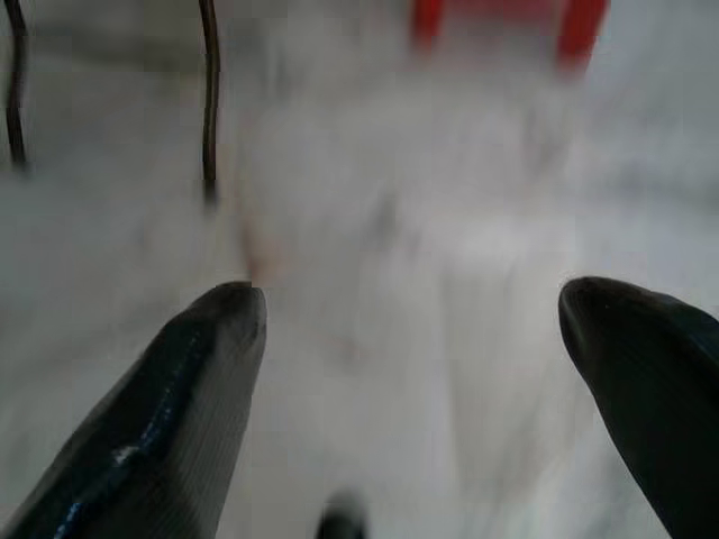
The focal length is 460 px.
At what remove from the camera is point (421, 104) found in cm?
84.5

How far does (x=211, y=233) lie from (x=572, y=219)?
64.8 cm

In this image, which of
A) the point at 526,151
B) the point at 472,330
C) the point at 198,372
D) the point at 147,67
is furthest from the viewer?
the point at 147,67

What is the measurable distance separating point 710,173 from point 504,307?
0.45m

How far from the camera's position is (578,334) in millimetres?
93

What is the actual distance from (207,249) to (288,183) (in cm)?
19.0

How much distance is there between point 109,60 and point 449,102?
0.70 metres

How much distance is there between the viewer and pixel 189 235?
835 millimetres

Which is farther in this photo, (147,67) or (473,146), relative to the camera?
(147,67)

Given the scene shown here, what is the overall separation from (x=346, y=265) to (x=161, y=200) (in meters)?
0.37

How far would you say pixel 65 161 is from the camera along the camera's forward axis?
0.90 metres

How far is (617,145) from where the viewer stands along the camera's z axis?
0.82 meters

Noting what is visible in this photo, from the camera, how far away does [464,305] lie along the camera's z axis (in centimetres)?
75.0

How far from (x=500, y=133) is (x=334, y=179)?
315mm

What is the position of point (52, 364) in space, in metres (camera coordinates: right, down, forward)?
(-0.547, 0.182, 0.819)

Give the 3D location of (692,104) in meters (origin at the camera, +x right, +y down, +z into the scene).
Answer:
(0.612, -0.287, 0.821)

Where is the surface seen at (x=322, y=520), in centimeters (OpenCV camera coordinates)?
(-4.6, 36.1, 63.5)

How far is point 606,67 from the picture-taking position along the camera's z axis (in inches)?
33.11

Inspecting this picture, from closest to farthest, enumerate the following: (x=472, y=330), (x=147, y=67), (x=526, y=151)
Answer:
(x=472, y=330) < (x=526, y=151) < (x=147, y=67)

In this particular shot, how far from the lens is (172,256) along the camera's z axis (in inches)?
32.69

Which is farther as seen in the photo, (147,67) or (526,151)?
(147,67)

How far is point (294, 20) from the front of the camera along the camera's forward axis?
3.005 ft
